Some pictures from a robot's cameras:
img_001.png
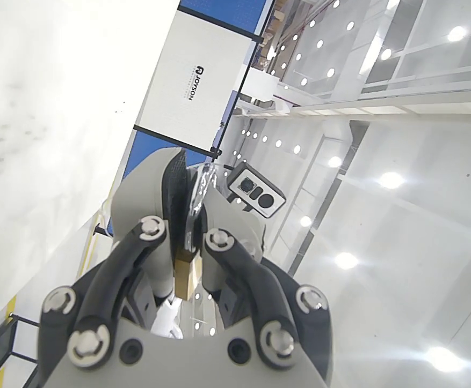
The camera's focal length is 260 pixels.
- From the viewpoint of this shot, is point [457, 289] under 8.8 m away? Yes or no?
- Yes
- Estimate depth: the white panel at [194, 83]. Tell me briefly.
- The depth is 2.75 m.
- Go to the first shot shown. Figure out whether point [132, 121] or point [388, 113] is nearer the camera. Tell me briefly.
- point [132, 121]
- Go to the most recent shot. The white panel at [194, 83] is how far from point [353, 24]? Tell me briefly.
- Roughly 7.00 m in a straight line.
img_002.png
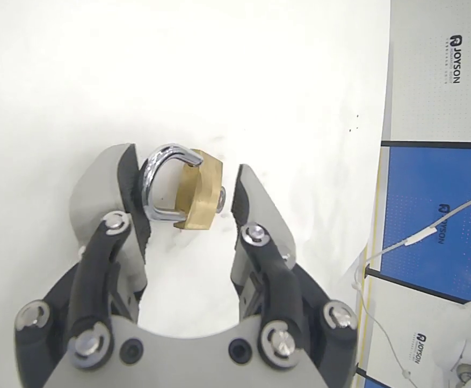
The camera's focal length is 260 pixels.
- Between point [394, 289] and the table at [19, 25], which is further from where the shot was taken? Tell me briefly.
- Point [394, 289], by depth.
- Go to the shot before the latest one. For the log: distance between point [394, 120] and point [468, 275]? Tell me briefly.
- I'd say 3.55 m.
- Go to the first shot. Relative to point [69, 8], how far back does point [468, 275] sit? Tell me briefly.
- Just about 4.90 m.
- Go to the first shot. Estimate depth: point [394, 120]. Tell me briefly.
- Around 6.50 m.
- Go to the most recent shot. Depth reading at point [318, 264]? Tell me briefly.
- I'd say 0.38 m.
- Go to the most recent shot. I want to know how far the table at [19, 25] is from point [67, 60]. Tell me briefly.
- That's roughly 0.02 m.
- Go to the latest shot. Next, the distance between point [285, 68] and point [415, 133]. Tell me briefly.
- About 2.84 m, straight-line.
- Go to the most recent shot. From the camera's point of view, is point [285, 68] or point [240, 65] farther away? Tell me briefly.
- Point [285, 68].
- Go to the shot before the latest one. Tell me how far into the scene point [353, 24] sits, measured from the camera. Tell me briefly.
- About 7.37 m.
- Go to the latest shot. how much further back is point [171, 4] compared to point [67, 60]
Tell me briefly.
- About 0.03 m further away.
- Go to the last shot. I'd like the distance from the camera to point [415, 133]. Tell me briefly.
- Maybe 2.53 m.
